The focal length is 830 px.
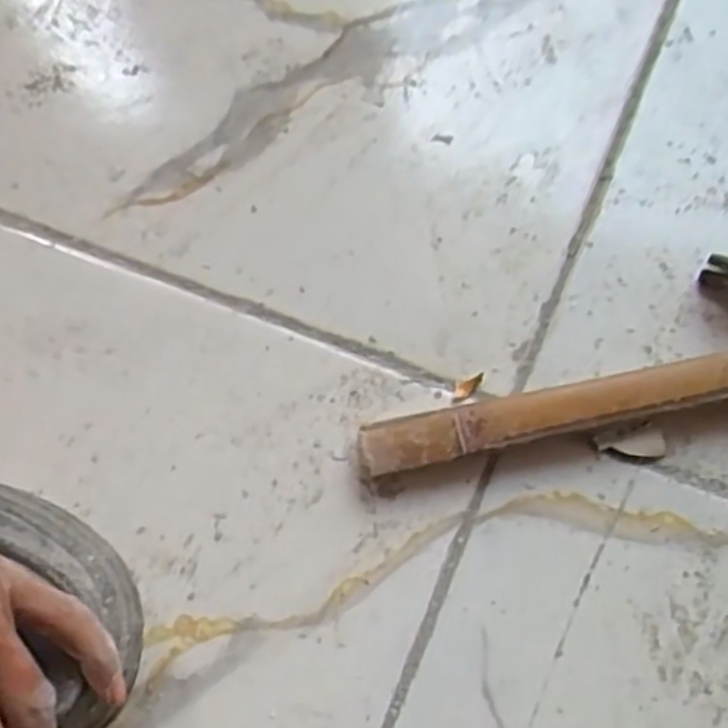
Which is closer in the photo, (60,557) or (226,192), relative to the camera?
(60,557)

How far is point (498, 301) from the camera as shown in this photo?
16.31 inches

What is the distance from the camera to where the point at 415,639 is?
0.360 meters

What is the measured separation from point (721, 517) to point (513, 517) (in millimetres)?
92

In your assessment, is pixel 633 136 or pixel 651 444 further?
pixel 633 136

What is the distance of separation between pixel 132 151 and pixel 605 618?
344 millimetres

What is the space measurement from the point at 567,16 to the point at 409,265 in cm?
18.0

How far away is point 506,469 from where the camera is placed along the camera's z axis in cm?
38.3

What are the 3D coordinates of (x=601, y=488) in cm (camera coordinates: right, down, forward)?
(10.8, 5.6, 37.6)

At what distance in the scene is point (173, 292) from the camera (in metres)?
0.435

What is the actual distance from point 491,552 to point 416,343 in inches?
4.24

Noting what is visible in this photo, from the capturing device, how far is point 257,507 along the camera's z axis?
15.19 inches

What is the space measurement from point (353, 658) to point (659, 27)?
373 mm

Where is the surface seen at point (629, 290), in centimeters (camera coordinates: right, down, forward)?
(13.1, -3.6, 40.9)

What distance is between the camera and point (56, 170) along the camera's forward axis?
18.39 inches

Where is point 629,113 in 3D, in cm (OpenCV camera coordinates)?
(14.3, -13.5, 44.8)

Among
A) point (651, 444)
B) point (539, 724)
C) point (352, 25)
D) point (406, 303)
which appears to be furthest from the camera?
point (352, 25)

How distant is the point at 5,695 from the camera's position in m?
0.296

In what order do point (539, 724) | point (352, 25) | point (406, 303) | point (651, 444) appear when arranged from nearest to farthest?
1. point (539, 724)
2. point (651, 444)
3. point (406, 303)
4. point (352, 25)

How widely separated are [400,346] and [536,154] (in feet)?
0.424

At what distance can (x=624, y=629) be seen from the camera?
13.92 inches

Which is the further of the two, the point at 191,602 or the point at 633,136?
the point at 633,136

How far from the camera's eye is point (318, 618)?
0.365m
